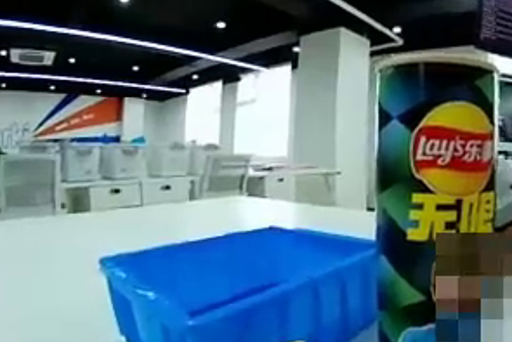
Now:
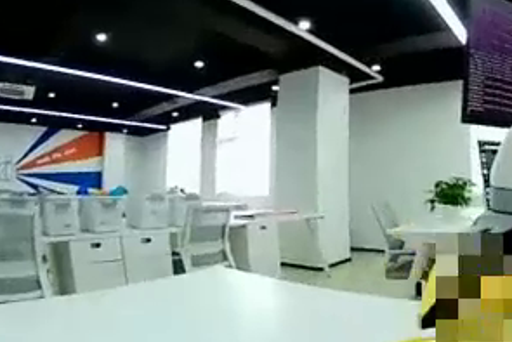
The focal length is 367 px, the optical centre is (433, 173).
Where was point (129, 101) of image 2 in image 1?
[149, 65]
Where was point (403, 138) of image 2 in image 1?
hidden
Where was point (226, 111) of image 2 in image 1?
[246, 74]
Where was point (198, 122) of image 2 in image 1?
[218, 85]
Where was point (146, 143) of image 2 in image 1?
[165, 107]
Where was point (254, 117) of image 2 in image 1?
[274, 79]
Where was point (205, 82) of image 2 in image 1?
[226, 44]
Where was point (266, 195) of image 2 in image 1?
[284, 155]
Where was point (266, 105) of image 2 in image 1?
[287, 66]
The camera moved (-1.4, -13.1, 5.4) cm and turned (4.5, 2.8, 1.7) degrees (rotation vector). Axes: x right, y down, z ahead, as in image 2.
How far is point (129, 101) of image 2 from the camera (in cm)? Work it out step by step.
Same point in image 1: (149, 65)
Lens distortion: too large to triangulate
Depth by eye: about 475.3 cm
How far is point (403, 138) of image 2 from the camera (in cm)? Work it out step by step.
Same point in image 1: hidden, so can't triangulate
Depth by eye: about 502.0 cm
